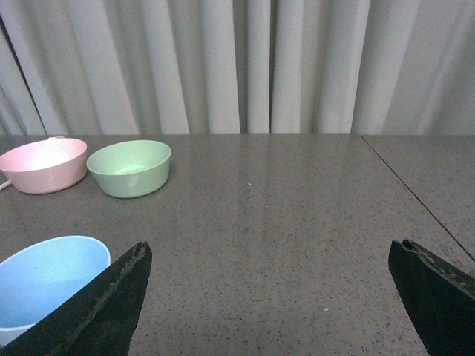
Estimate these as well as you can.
required lateral move for the blue cup located at 43,274: left
lens-to-blue cup located at 43,274 distance (cm): 22.3
Up or down in image to aim the fingers at the blue cup located at 43,274: down
